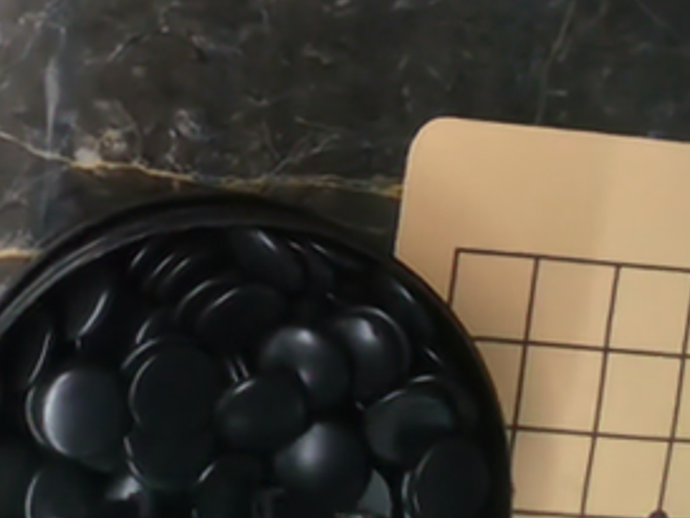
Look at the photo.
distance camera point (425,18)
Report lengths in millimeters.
300 millimeters
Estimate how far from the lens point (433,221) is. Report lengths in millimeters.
308 millimeters
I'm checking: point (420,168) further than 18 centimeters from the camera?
Yep
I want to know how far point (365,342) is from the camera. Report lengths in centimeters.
26.2 centimeters
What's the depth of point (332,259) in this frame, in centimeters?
25.4 centimeters
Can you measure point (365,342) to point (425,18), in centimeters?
9.1 centimeters
